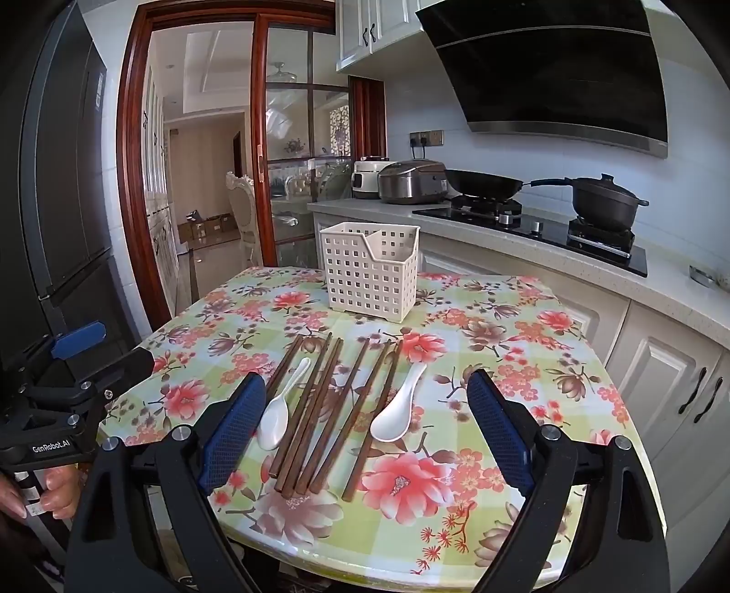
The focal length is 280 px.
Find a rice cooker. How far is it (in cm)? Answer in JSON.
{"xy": [366, 169], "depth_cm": 143.6}
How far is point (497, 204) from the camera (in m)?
0.855
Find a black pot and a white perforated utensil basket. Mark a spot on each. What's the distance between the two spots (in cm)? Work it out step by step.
Black pot: pixel (597, 194), depth ~ 53.4 cm
White perforated utensil basket: pixel (371, 262), depth ~ 43.7 cm
Gap across the image ~ 66.1 cm
Depth gap = 53.4 - 43.7 = 9.7 cm
Straight-line distance = sqrt(gap across the image**2 + depth gap**2) = sqrt(66.1**2 + 9.7**2) = 66.8 cm
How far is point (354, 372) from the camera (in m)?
0.355
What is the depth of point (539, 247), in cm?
56.1
